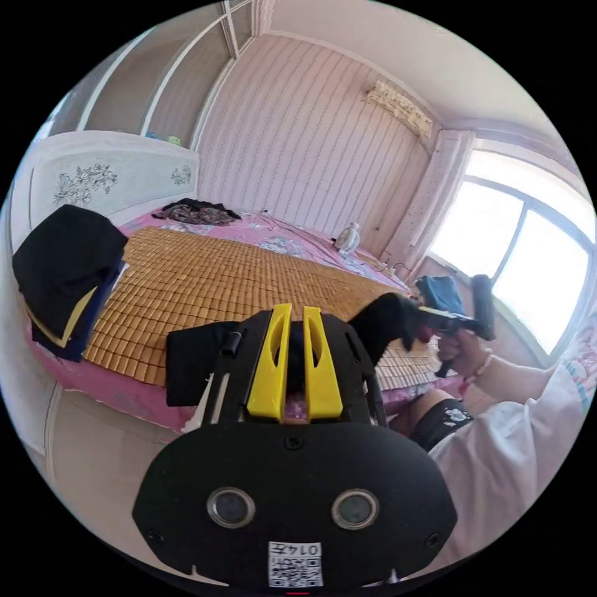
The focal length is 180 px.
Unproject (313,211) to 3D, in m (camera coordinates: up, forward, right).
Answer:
(1.217, 2.097, 0.174)

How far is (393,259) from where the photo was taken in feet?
7.692

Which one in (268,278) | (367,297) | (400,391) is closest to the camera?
(400,391)

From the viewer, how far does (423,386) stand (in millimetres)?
544

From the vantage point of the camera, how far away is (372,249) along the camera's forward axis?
2.551 m

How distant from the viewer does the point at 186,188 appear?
1327mm

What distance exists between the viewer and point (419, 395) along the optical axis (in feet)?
1.749

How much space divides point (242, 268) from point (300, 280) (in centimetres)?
28.3

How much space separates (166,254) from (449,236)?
2.823m

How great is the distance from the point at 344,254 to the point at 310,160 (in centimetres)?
126.2

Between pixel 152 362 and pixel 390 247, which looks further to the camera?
pixel 390 247

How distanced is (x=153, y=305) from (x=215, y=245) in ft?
1.788

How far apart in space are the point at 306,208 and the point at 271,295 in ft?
6.095

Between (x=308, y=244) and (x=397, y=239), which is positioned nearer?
(x=308, y=244)

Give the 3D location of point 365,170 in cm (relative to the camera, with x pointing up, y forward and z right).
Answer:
(174.1, 178.2, 84.3)

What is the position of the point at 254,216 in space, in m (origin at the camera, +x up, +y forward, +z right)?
(0.982, 1.753, -0.506)

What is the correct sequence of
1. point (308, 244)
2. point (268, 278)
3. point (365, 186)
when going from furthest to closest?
1. point (365, 186)
2. point (308, 244)
3. point (268, 278)

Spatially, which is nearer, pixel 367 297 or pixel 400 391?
pixel 400 391

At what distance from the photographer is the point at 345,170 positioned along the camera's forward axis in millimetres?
1773

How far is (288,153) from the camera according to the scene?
1576mm

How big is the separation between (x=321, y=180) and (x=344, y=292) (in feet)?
5.682

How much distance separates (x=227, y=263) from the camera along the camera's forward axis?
2.340 feet

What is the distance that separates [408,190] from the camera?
1.956m
